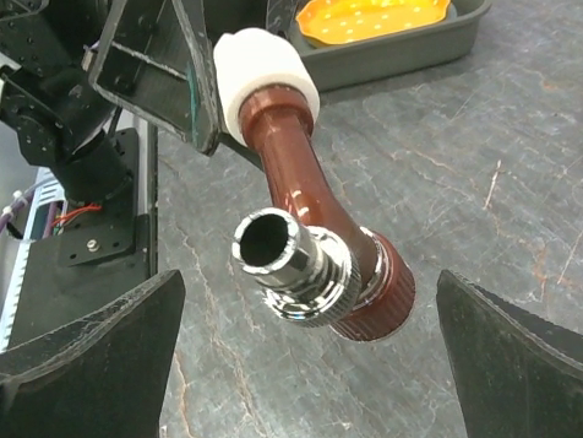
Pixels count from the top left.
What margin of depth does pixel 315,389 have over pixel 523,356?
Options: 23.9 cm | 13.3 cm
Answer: 23.9 cm
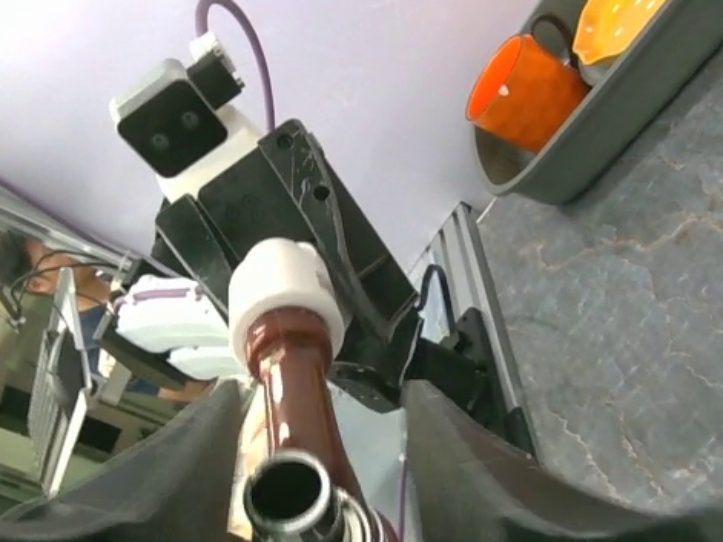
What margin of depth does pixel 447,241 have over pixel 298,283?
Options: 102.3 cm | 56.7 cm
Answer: 56.7 cm
